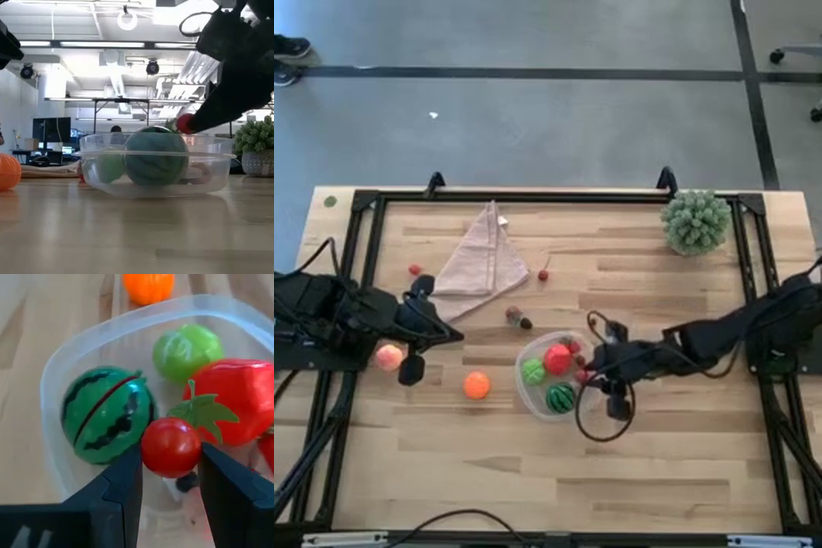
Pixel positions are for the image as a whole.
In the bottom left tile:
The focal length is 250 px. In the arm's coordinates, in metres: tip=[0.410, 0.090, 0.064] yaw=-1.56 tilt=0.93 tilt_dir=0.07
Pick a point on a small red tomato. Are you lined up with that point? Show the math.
Small red tomato: at (170, 445)
Spot straight below the gripper: (174, 454)
Offset right in the image ≈ -0.001 m
Offset up in the image ≈ -0.004 m
Image right, in the arm's axes = (cos(yaw), sin(yaw)) = (cos(-1.56), sin(-1.56)) = (0.011, -1.000)
Image up, in the arm's axes = (-sin(yaw), cos(yaw)) = (1.000, 0.011)
Move = offset right × image right + offset up × image up = -0.001 × (0.011, -1.000) + (-0.004) × (1.000, 0.011) = (-0.004, 0.001) m
Goal = tip + move = (0.410, 0.090) + (-0.004, 0.001) = (0.406, 0.091) m
Distance to move = √((-0.004)² + 0.001²) = 0.004 m
Lined up (within 0.02 m)? 0.004 < 0.02, so yes
